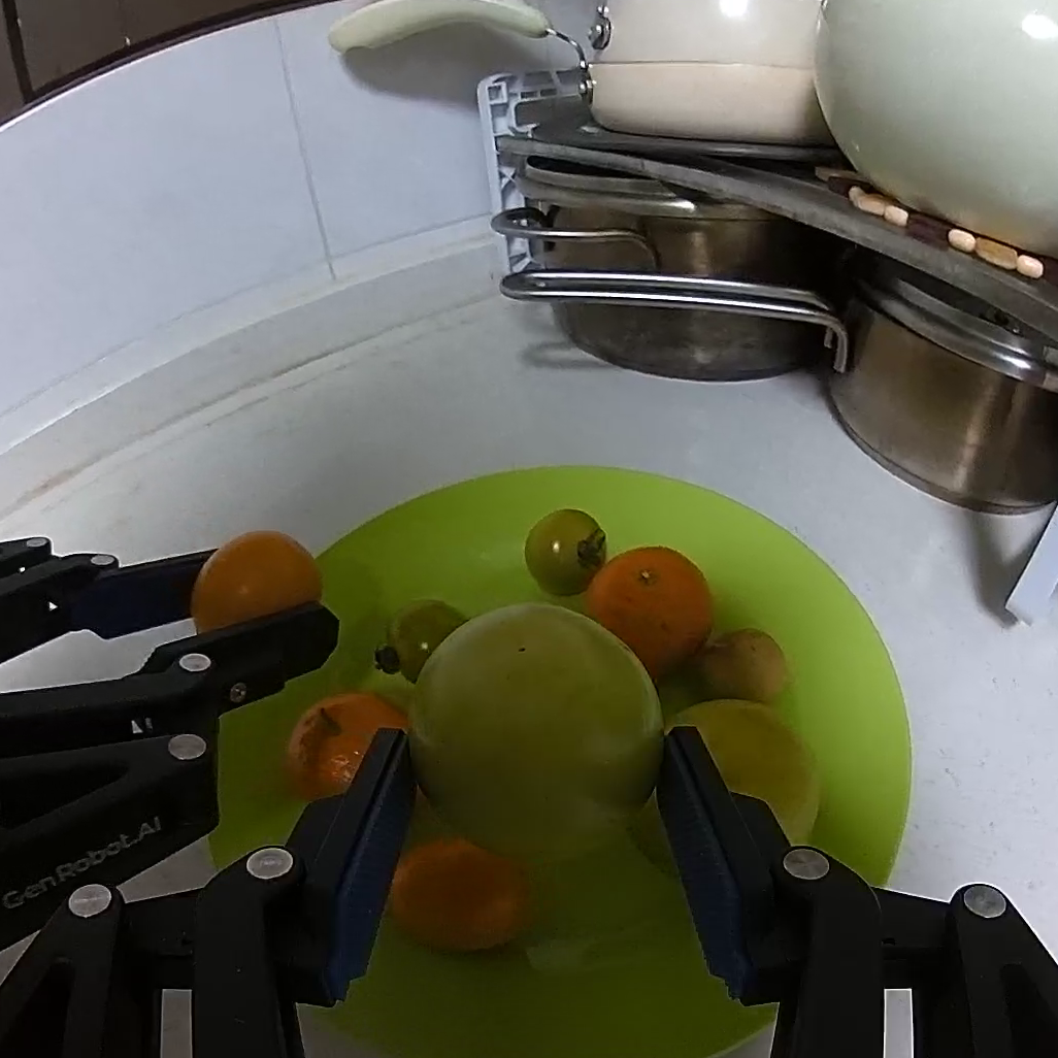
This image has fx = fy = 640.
Suppose the orange located at (260, 574) was accidentally set down in the large green fruit located at (535, 728)'s spot. To return it, should it go left or right in this view? Left.
When passing the large green fruit located at (535, 728) over to the orange located at (260, 574), does the object travel leftward in the photo? Yes.
A robot ignoring depth compares the image sizes of the orange located at (260, 574) and the large green fruit located at (535, 728). Would it overestimate or underestimate the true size of the large green fruit located at (535, 728) relative to the orange located at (260, 574)? Overestimate.
If this photo were converted to a disparity image with closer points shown lighter, which would be lighter, the orange located at (260, 574) or the large green fruit located at (535, 728)? The large green fruit.
